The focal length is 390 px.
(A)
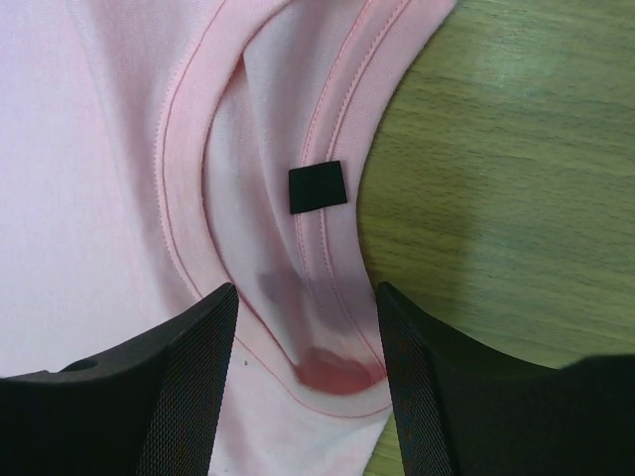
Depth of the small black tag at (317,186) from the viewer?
14.3 cm
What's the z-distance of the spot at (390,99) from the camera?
13.0 cm
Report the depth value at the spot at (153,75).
14.3 cm
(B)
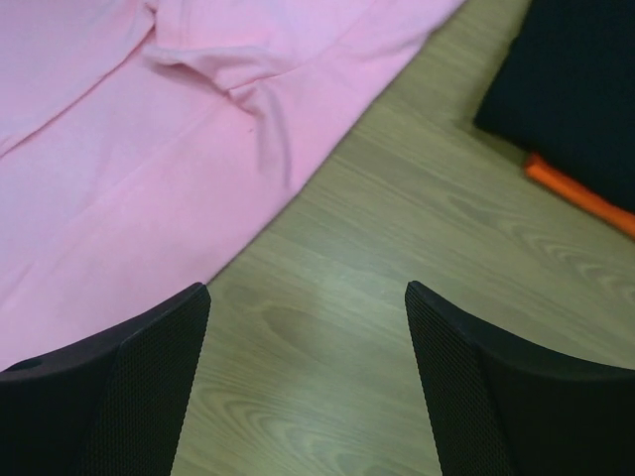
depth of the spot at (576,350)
31.2 cm
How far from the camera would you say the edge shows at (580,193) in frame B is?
30.9 cm
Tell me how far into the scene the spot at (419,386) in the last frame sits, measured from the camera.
29.2 cm
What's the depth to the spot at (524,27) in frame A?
11.4 cm
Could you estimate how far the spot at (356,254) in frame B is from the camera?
29.4 cm
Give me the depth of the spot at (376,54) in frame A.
12.5 cm
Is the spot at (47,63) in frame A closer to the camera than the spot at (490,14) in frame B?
Yes
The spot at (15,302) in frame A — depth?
20.5 cm
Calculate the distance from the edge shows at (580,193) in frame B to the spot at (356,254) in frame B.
18.7 cm
